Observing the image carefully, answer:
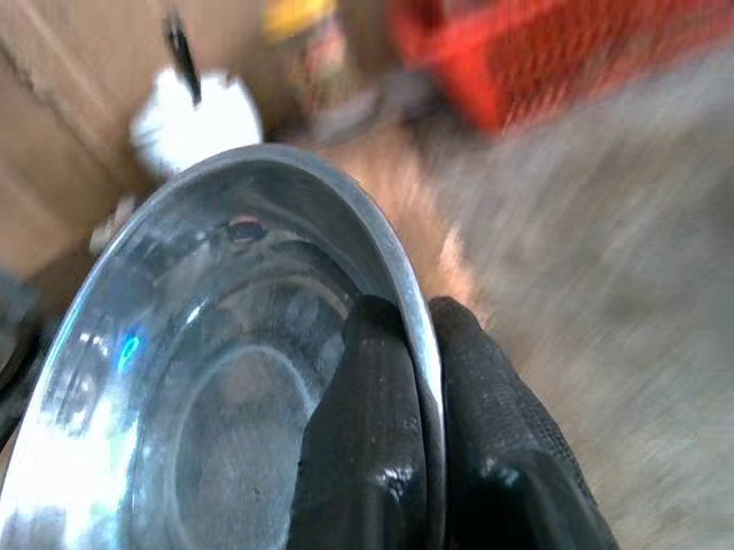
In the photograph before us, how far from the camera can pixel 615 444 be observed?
0.484 ft

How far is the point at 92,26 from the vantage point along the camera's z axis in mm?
494

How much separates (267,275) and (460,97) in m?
0.217

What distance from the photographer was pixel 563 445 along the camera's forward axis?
6.1 cm

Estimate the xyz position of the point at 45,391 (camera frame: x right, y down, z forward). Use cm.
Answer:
(-10.9, 4.2, 15.9)

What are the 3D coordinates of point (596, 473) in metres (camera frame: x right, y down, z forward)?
(0.071, 0.064, 0.144)

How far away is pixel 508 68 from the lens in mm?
295

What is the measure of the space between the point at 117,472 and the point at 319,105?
378 mm

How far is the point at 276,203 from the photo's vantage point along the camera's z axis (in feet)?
0.459

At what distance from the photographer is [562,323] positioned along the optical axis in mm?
190

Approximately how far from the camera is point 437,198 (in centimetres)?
28.8

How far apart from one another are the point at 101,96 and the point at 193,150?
0.196 m

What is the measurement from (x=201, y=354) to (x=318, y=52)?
33.5cm

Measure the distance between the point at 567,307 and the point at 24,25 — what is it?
1.970 ft

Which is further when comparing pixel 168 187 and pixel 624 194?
pixel 624 194

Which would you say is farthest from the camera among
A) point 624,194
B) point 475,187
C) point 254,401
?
point 475,187

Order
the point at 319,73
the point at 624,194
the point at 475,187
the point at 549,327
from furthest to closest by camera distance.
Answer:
the point at 319,73 > the point at 475,187 > the point at 624,194 > the point at 549,327

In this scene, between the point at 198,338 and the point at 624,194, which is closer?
the point at 198,338

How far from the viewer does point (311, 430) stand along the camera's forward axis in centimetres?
6.1

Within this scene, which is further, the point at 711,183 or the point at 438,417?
the point at 711,183

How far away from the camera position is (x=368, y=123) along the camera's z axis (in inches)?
17.31

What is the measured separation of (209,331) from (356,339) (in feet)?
0.362

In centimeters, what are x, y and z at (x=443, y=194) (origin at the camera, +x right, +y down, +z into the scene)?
(4.8, -4.6, 29.2)
